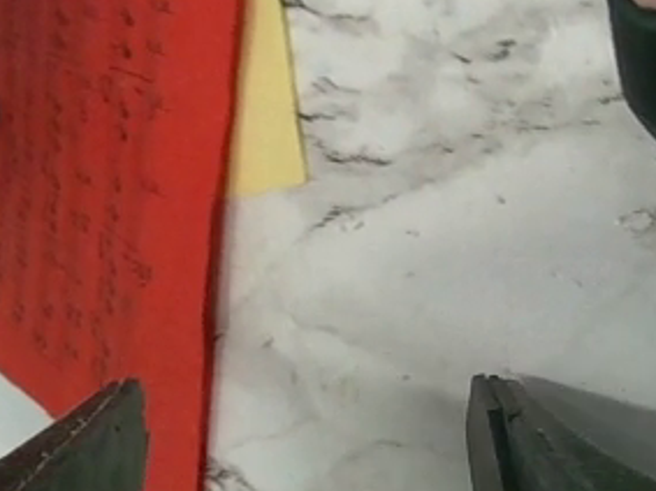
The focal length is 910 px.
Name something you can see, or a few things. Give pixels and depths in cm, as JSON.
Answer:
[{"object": "red sheet", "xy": [42, 28], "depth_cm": 26.2}]

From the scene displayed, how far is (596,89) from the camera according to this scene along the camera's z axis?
13.2 cm

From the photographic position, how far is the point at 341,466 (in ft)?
0.610

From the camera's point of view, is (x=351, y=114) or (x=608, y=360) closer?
(x=608, y=360)

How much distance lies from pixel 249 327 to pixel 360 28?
73mm

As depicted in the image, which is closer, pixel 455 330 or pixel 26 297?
pixel 455 330

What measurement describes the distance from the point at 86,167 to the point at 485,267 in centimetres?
13.8

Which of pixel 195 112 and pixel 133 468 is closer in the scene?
pixel 133 468

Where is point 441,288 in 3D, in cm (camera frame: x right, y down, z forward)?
(2.0, 0.8, 15.9)

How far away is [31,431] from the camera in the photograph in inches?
12.28

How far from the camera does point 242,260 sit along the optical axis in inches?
8.03

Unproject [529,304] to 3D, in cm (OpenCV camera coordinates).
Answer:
(3.2, 1.0, 14.6)

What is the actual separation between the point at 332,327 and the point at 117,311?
87 millimetres

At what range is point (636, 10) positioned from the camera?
9.7cm

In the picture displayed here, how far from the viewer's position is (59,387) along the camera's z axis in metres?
0.280

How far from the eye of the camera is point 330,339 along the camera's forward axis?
7.25 inches

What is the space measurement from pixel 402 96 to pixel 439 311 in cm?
3.9

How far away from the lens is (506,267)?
0.486 ft
